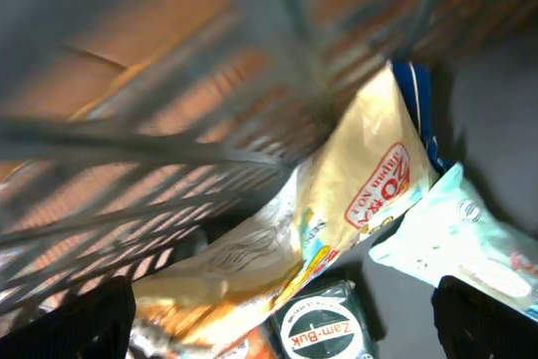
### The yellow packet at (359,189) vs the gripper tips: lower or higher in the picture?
higher

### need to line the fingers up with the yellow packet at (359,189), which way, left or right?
right

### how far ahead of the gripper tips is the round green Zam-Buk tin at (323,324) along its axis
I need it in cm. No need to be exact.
9

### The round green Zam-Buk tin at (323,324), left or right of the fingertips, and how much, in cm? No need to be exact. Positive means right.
+3

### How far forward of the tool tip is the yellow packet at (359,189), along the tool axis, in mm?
45

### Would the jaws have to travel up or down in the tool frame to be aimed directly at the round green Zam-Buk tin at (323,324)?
down

